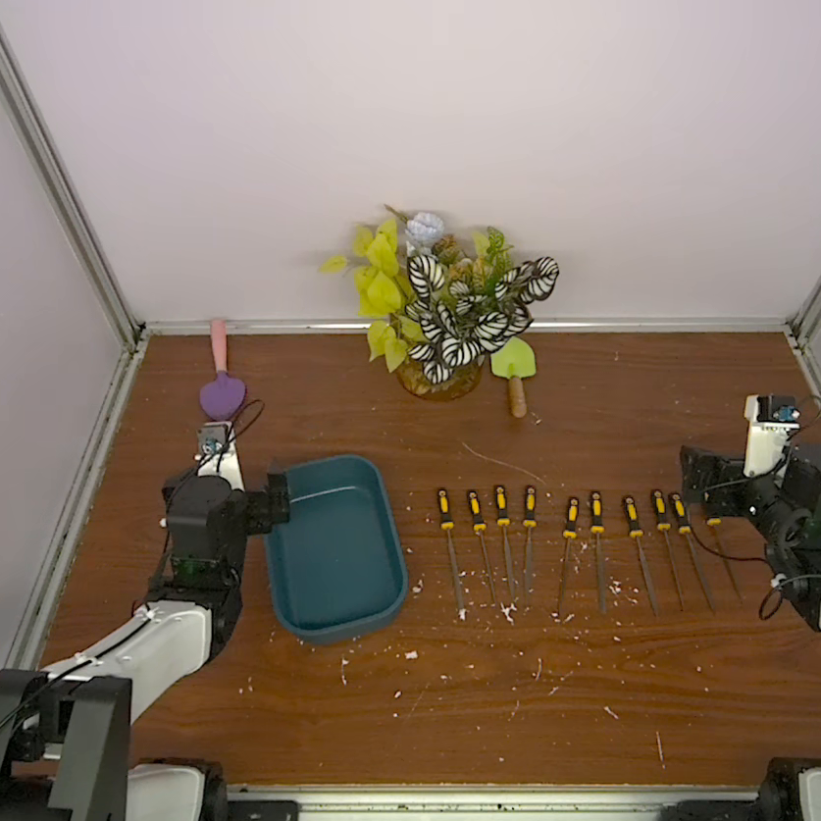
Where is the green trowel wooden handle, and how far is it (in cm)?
(517, 362), 119.3 cm
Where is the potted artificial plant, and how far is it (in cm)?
(435, 305), 90.1 cm
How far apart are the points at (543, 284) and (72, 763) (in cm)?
75.9
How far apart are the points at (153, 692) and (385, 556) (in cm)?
42.9
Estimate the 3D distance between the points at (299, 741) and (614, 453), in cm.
58.8
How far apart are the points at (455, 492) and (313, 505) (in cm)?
20.3
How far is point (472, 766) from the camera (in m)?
0.799
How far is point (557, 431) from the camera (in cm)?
111.4
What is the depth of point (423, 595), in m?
0.929
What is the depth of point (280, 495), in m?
0.842
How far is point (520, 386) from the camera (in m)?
1.139
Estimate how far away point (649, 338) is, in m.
1.217
